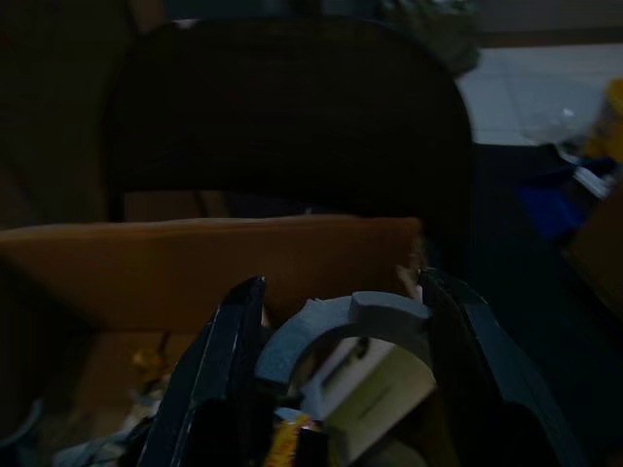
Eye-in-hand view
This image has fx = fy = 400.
At what distance from the camera does point x=398, y=233 appear? Answer: 13.7 inches
Is distance camera to point x=288, y=413 smaller than 7 inches? Return a boolean. Answer: false
Of the two, point x=448, y=118 and point x=188, y=414, which is closest to the camera? Answer: point x=188, y=414
Which is further into the scene, point x=76, y=437 or point x=476, y=356? Answer: point x=76, y=437
